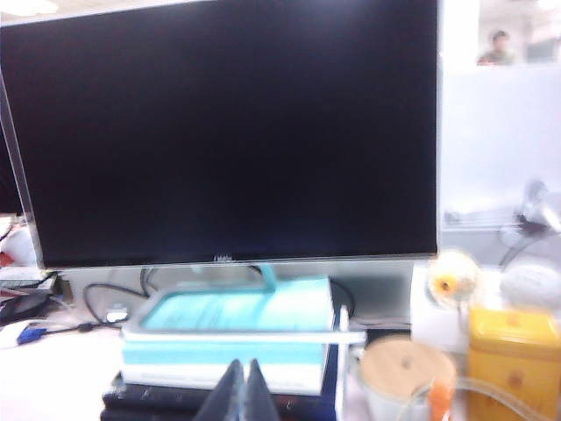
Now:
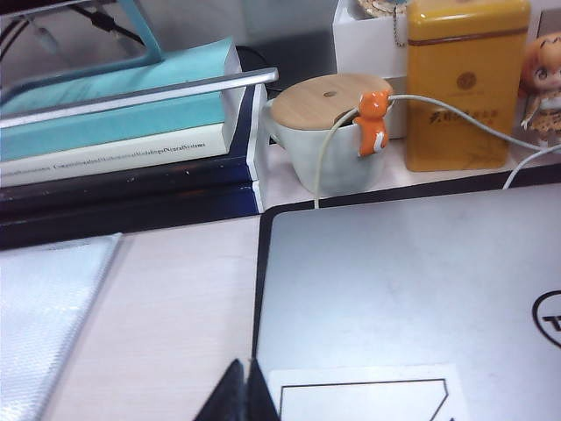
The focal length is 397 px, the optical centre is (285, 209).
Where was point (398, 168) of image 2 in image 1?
out of view
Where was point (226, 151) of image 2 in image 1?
[318, 393]
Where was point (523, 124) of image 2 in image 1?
out of view
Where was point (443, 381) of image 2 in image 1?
out of view
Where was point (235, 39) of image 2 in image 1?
[329, 274]
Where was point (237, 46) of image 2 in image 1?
[330, 280]
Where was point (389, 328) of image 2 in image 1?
out of view
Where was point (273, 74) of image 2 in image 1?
[363, 337]
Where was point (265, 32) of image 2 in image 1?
[352, 271]
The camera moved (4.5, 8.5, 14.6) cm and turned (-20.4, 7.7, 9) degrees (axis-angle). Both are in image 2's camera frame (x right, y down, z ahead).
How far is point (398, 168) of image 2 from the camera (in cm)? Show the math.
In image 1: out of view, so can't triangulate
Depth by eye ≈ 37.5 cm
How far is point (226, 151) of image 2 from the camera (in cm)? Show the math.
In image 1: (318, 393)
Lens distortion: small
With the camera's turn undone = (318, 393) rotated by (20.4, -7.7, -9) degrees = (279, 237)
Shift in y = 237 - 151 = 86 px
Pixels from centre = 237 - 209 = 28 px
Depth = (focal length × move down - pixels from centre × move ahead) / shift = (397 × 8.5 - 28 × 14.6) / 86 = (3374.5 - 408.8) / 86 = 2965.7 / 86 = 34.5 cm
